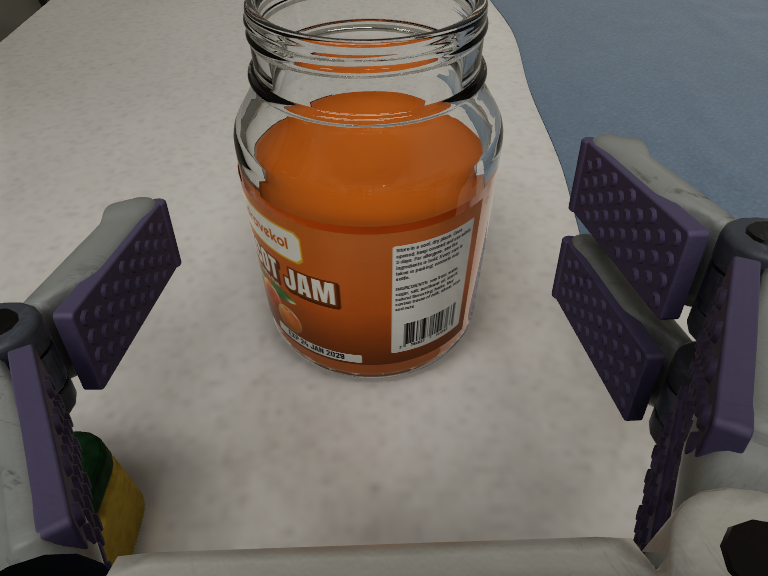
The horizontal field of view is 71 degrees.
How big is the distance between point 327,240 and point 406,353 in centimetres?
4.9

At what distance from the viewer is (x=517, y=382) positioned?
17.2cm

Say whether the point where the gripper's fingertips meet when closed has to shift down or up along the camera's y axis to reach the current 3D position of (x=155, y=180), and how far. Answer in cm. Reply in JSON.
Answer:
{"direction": "up", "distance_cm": 3.9}

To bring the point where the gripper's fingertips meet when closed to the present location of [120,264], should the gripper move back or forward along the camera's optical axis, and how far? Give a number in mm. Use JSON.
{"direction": "back", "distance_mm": 22}

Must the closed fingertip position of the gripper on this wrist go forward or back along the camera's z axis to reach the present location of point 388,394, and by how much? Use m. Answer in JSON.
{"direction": "forward", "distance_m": 0.039}

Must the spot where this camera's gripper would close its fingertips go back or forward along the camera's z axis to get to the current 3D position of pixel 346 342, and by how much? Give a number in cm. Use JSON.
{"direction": "forward", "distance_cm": 2.6}

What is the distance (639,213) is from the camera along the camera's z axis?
10.0cm

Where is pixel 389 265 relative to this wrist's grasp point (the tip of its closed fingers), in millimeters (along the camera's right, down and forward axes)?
(4, 5, 4)

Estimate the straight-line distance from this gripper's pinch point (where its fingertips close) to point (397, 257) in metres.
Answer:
0.008

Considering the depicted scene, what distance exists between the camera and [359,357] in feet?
0.525

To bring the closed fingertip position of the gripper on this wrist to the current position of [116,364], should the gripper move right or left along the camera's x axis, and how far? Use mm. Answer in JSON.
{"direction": "left", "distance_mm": 50}

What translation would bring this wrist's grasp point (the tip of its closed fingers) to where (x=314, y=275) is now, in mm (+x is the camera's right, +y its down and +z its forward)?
(-15, 8, 9)

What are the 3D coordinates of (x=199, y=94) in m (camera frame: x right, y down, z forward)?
(-0.106, -0.111, 0.310)

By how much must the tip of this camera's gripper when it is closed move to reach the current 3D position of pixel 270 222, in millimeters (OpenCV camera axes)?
(-25, -5, 5)

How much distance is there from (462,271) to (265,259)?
55 millimetres

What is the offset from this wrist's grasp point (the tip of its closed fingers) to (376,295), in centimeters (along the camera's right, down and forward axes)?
(0.1, 1.3, 1.1)

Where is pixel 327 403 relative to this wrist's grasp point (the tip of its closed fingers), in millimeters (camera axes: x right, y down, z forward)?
(-14, 47, 37)

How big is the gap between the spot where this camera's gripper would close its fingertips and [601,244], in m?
0.052

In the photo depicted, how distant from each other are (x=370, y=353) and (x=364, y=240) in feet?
0.143

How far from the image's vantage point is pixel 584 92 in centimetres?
31.0
